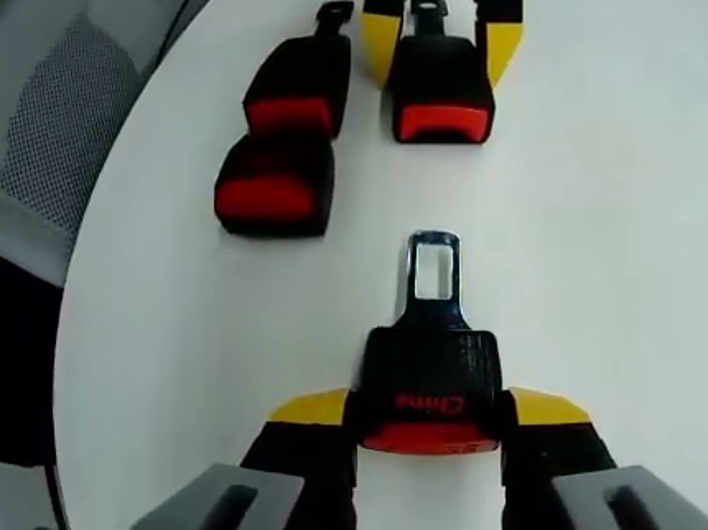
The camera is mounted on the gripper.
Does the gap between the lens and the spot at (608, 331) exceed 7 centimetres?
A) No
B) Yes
B
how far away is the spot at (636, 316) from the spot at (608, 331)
2.1 centimetres.
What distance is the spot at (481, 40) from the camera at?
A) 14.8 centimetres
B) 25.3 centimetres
A
